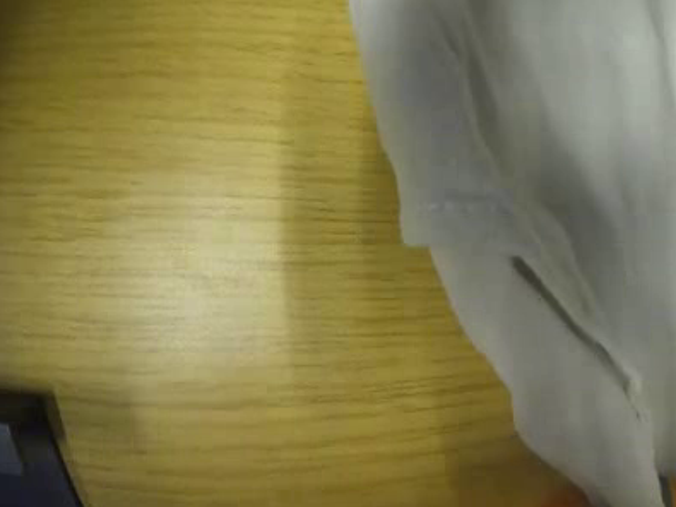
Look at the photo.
The estimated depth of pixel (x=425, y=305) from the camera is 12.5 centimetres.
Pixel (x=223, y=305) lies at roughly 12.1 centimetres from the camera.
The image puts pixel (x=449, y=264) at a depth of 11.9 centimetres.
The distance between the camera and pixel (x=218, y=398) comes out to 12.1 centimetres.
The depth of pixel (x=527, y=398) is 11.8 centimetres.
Measured from the camera, pixel (x=473, y=319) is 12.0 centimetres away.
The straight-line distance between pixel (x=666, y=168) and pixel (x=425, y=305) is 7.2 centimetres.
The estimated depth of pixel (x=666, y=168) from the camera is 11.7 centimetres.
